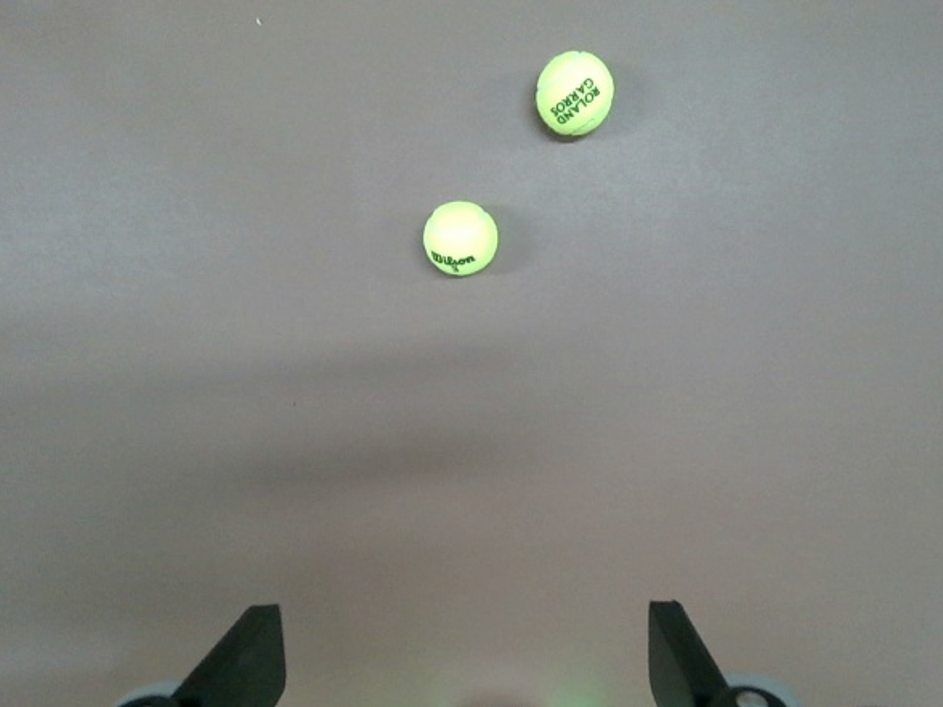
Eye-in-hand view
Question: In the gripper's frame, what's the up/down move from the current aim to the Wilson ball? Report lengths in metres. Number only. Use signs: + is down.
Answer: -0.145

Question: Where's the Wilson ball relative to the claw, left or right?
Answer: left

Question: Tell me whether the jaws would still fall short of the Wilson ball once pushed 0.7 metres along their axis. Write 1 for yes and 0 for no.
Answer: 0

